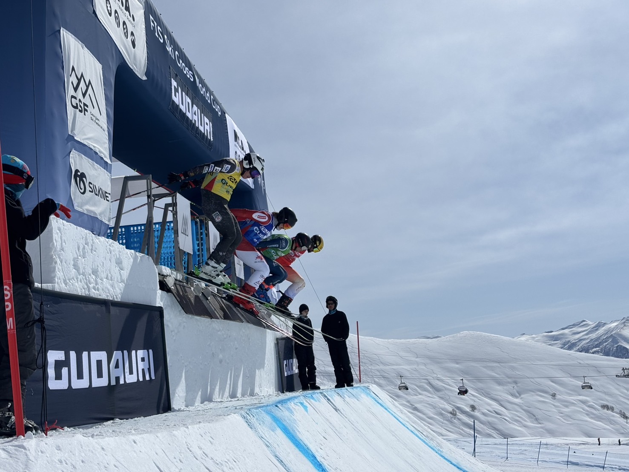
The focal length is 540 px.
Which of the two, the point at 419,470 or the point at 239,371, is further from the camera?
the point at 239,371

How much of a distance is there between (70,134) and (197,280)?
2616 millimetres

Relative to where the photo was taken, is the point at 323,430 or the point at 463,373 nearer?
the point at 323,430

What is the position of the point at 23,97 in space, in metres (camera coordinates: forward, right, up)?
(4.92, -2.66, 1.26)

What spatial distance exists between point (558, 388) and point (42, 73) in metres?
60.9

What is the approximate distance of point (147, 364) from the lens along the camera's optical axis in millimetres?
5008

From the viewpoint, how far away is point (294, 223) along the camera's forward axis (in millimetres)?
9594

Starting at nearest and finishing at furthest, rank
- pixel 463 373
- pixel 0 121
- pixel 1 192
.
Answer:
pixel 1 192 < pixel 0 121 < pixel 463 373

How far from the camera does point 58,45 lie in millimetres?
5195

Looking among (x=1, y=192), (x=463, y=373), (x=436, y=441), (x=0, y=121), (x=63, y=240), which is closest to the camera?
(x=1, y=192)

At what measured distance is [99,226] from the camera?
5.57 meters

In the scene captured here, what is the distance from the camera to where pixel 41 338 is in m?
3.03

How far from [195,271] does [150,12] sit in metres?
3.85

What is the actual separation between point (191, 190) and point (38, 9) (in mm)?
7581

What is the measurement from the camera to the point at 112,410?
431cm

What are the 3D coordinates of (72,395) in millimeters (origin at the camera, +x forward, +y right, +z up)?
(3871, -1737, -1146)

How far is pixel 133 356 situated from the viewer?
15.6 ft

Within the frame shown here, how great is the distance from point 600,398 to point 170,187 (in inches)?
2200

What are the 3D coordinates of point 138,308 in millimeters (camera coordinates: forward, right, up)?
(4977, -1625, -669)

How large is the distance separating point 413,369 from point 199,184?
5121 cm

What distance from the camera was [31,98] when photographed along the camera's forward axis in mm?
4961

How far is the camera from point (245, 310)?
28.3 feet

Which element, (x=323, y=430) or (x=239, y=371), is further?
(x=239, y=371)
